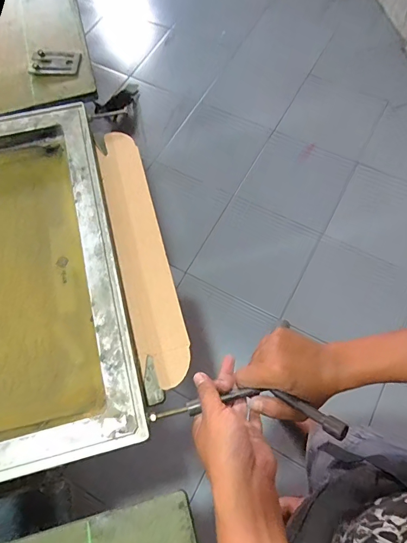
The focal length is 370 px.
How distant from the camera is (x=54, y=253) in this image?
475 mm

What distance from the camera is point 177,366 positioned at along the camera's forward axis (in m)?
0.42

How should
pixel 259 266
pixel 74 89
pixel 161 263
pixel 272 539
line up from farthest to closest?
1. pixel 259 266
2. pixel 74 89
3. pixel 161 263
4. pixel 272 539

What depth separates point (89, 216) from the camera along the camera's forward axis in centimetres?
47.0

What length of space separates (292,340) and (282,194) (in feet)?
4.98

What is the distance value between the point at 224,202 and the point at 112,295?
124.4 cm

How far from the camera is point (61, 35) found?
64.1 cm

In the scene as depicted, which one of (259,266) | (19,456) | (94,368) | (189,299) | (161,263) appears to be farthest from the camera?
(259,266)

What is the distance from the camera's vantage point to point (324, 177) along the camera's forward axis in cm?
176.6

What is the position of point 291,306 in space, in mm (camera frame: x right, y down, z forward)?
(389, 155, 1661)

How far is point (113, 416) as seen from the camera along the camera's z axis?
14.82 inches

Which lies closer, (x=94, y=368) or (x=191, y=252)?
(x=94, y=368)

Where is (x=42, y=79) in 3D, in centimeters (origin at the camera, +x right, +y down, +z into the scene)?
(-26.1, -31.2, 60.8)

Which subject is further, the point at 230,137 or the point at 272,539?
the point at 230,137

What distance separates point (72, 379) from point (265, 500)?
0.23 meters

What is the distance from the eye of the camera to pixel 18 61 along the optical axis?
24.50 inches

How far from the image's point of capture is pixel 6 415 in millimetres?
391

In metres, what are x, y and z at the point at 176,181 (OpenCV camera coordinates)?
(-0.120, -0.393, 1.637)

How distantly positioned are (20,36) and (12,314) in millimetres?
512

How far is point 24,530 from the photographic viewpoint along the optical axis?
81.3cm

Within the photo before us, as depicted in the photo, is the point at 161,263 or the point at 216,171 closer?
the point at 161,263

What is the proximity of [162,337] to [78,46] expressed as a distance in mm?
523

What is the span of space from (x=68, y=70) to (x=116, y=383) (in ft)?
1.68
